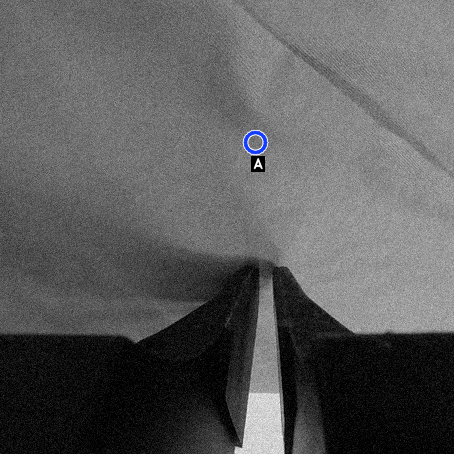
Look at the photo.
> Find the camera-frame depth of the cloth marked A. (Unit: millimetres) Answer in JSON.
{"result_mm": 119}
